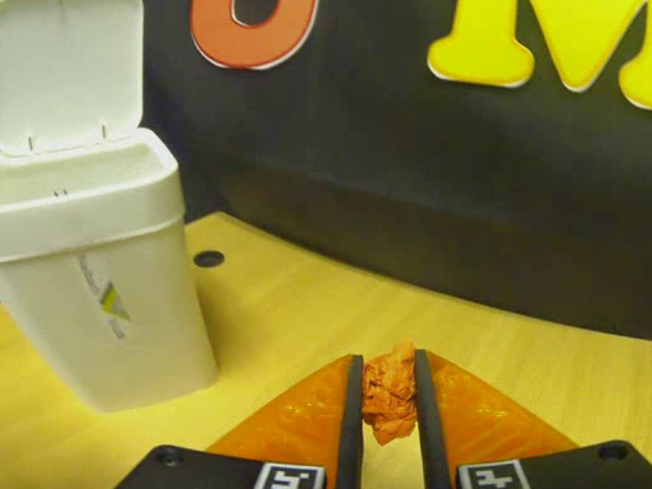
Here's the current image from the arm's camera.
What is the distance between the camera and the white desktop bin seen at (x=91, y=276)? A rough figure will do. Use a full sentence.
The depth at the white desktop bin seen at (x=91, y=276) is 12 inches.
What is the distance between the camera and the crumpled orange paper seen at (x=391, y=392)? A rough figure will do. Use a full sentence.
The depth at the crumpled orange paper seen at (x=391, y=392) is 5 inches.
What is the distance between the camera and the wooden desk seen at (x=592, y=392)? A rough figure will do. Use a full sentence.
The depth at the wooden desk seen at (x=592, y=392) is 16 inches.
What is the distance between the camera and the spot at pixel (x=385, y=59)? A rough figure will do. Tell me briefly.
The depth at the spot at pixel (x=385, y=59) is 18 inches.
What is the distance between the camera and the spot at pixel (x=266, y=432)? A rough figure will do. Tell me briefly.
The depth at the spot at pixel (x=266, y=432) is 4 inches.
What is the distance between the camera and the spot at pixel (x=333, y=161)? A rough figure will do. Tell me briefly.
The depth at the spot at pixel (x=333, y=161) is 22 inches.
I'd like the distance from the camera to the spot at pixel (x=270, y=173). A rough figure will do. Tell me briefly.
The depth at the spot at pixel (x=270, y=173) is 26 inches.
